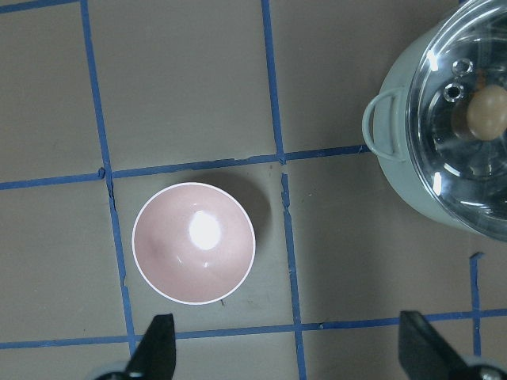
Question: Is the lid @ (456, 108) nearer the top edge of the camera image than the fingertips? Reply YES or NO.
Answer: YES.

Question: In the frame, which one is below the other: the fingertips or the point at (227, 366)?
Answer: The point at (227, 366).

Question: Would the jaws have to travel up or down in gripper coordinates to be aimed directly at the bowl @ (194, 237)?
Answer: Down.

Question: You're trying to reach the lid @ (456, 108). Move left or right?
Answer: Right.

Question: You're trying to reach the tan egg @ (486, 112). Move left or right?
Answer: Right.

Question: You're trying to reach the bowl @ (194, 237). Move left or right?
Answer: Left.

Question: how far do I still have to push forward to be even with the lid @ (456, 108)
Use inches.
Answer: Around 10.5 inches.

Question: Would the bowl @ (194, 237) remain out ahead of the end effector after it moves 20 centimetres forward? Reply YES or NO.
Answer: YES.

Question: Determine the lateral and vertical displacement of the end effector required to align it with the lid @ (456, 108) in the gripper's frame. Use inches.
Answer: Right: 8.5 inches, up: 4.9 inches.

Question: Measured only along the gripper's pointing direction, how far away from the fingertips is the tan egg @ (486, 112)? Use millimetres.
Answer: Around 240 millimetres.

